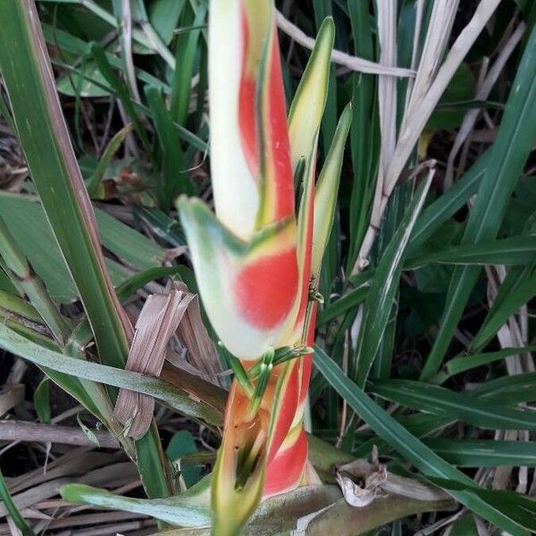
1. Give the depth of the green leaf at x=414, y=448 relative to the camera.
The camera is 80.3 cm from the green leaf at x=414, y=448.
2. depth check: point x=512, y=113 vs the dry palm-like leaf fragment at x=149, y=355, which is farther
It would be point x=512, y=113.
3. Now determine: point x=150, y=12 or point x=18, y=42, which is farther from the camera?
Point x=150, y=12, by depth.
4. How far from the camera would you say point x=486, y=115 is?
Looks like 106.6 cm.
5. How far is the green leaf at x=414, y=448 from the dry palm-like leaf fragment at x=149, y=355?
Looks like 27.4 cm.
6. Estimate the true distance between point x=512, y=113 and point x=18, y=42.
About 46.4 cm apart.
